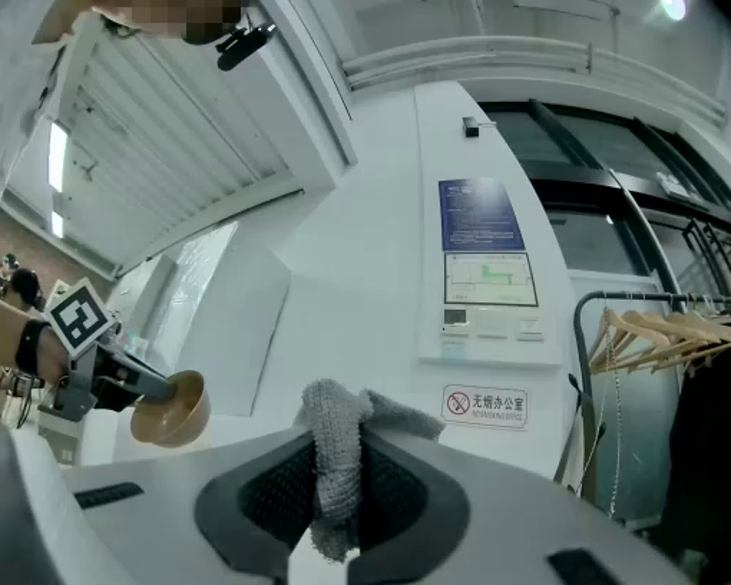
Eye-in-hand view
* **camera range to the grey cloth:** 76 mm
